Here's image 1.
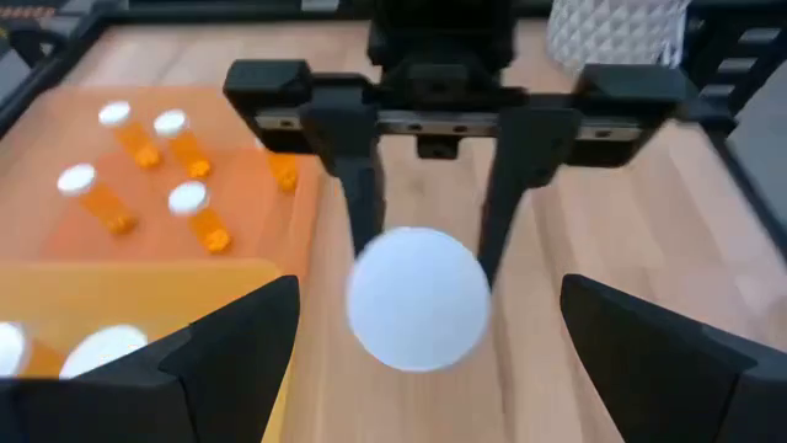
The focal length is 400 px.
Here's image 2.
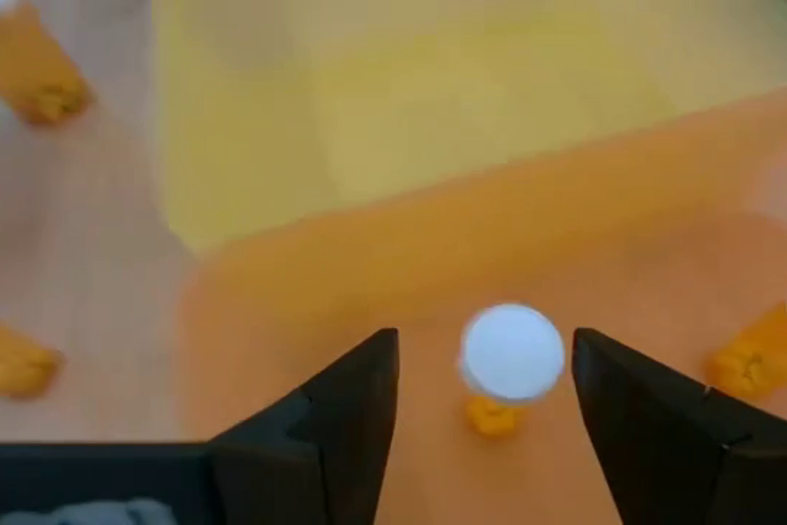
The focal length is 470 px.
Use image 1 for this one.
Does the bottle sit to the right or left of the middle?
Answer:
left
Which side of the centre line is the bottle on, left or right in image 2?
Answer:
left
